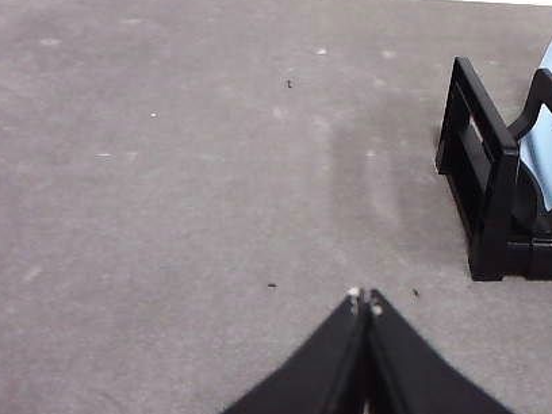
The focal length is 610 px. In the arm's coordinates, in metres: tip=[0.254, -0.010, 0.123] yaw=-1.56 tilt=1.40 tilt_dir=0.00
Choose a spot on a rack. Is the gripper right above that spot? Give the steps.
Rack: pixel (503, 186)
Spot straight below the gripper: below the picture
Gap right in the picture ≈ 0.072 m
Gap up in the picture ≈ 0.150 m
Picture right, in the arm's axes = (cos(yaw), sin(yaw)) = (cos(-1.56), sin(-1.56)) = (0.011, -1.000)
Picture up, in the arm's axes = (-sin(yaw), cos(yaw)) = (1.000, 0.011)
Move = gap right · picture right + gap up · picture up = 0.072 · (0.011, -1.000) + 0.150 · (1.000, 0.011) = (0.151, -0.070) m
New position = tip + move = (0.254, -0.010) + (0.151, -0.070) = (0.405, -0.080) m
Length of the move = √(0.151² + (-0.070)²) = 0.166 m
Lined up (within 0.02 m)? 0.166 ≥ 0.02, so no
